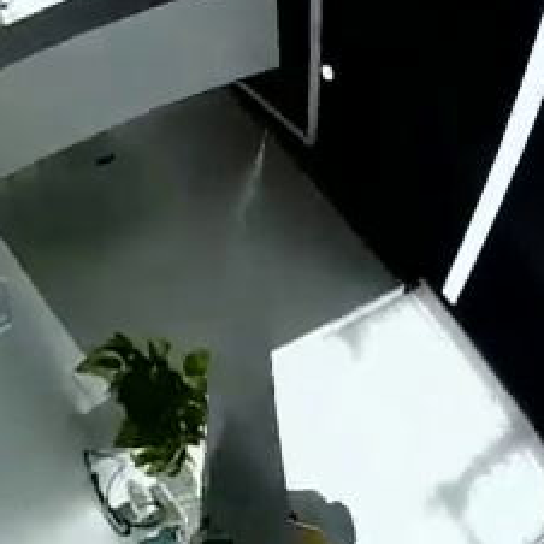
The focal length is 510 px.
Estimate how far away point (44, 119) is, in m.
2.521
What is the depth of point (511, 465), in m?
2.611
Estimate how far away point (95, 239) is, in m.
3.144
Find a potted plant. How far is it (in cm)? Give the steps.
Location: (160, 395)
Edges: (132, 458), (152, 339)
Size in the image = √((152 - 132)² + (458 - 339)²) = 121 px
Actual size ≈ 30.8 cm
Distance from the camera = focal length × actual size / size in the image = 510 × 30.8 / 121 = 129.8 cm
